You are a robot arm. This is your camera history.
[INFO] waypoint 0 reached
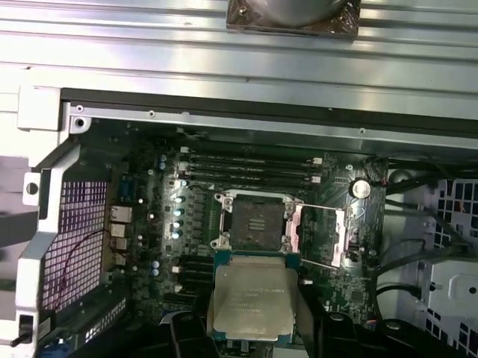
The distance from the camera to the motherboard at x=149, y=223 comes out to 35 centimetres.
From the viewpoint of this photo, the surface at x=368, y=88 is 36 centimetres away.
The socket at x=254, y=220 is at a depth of 34 centimetres.
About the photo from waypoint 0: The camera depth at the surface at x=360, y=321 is 34 centimetres.
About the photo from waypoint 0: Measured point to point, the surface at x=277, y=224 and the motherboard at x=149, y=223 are 15 centimetres apart.
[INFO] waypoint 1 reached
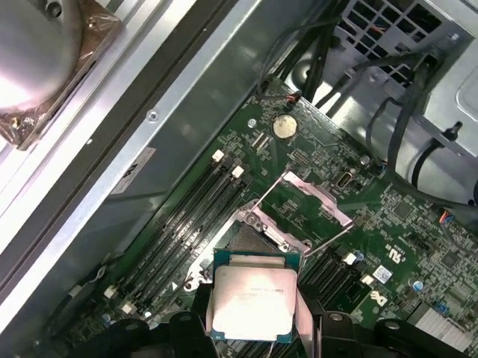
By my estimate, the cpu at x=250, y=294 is 15 centimetres from the camera.
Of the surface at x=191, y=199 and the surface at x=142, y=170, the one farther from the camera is the surface at x=191, y=199.
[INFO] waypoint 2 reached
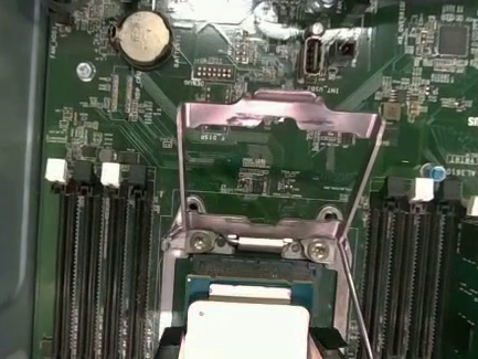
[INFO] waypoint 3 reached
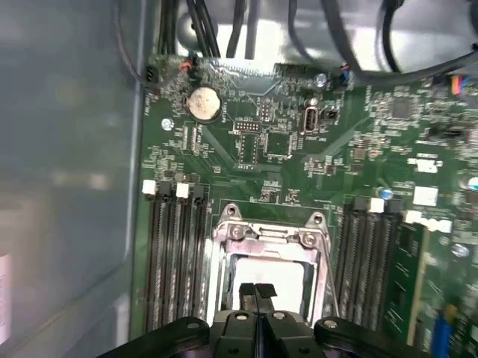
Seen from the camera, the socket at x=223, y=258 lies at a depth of 19 centimetres.
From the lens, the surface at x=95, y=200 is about 15 centimetres away.
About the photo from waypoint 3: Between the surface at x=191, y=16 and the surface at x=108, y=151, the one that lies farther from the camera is the surface at x=191, y=16.
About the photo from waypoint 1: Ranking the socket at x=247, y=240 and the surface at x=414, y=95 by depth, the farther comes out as the socket at x=247, y=240.
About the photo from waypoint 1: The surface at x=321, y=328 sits 10 centimetres from the camera.
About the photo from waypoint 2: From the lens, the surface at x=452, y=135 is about 18 centimetres away.
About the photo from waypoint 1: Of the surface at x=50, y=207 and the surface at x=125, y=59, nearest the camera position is the surface at x=50, y=207.
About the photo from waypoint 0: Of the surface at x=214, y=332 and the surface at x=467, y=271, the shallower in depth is the surface at x=214, y=332.
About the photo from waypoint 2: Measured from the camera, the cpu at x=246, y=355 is 15 centimetres away.
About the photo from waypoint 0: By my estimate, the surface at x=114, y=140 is 27 centimetres from the camera.
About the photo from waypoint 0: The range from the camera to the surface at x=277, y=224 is 34 centimetres.
